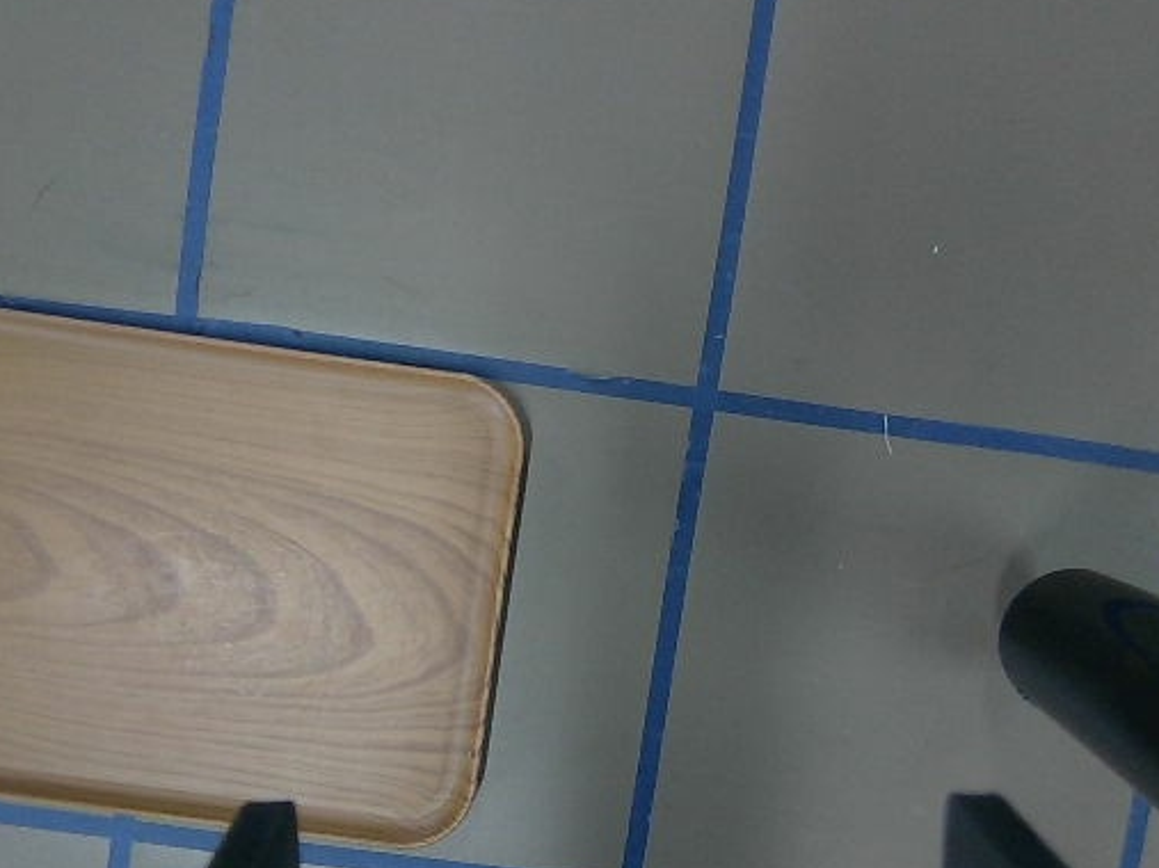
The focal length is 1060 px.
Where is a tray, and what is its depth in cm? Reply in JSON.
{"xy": [147, 572], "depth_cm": 49.3}
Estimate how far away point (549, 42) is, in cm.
48.4
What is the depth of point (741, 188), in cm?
49.1
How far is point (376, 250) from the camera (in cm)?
48.8
